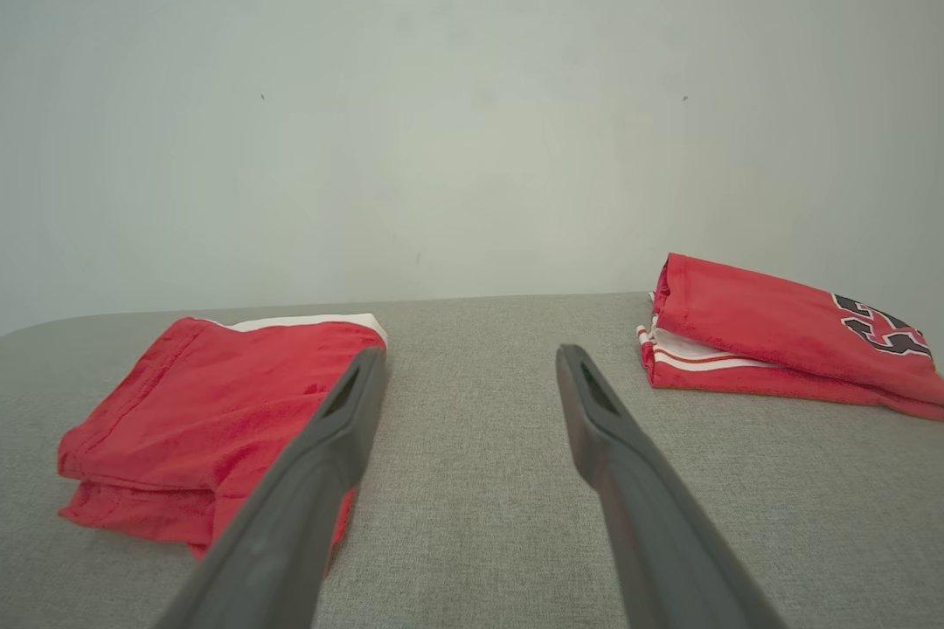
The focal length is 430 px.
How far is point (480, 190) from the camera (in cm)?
61.9
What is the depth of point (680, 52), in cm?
53.3
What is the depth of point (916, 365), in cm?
29.8
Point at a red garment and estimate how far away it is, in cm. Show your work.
Position in the image: (747, 324)
Opposite edges: (653, 318), (930, 353)
Size in the image = √((930 - 653)² + (353 - 318)²) = 279 px
True size ≈ 21.0 cm
Distance from the camera = focal length · true size / size in the image = 430 · 21.0 / 279 = 32.4 cm
